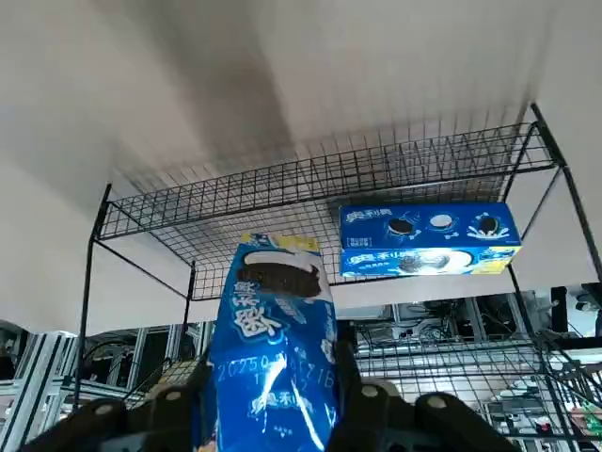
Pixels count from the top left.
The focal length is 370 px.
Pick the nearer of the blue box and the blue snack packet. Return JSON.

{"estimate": "blue snack packet"}

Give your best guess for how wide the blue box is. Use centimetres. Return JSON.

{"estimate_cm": 7.6}

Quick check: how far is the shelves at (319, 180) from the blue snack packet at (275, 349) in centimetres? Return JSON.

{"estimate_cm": 24.6}

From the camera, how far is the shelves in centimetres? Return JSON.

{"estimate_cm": 35.6}

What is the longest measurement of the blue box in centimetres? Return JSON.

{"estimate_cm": 17.1}

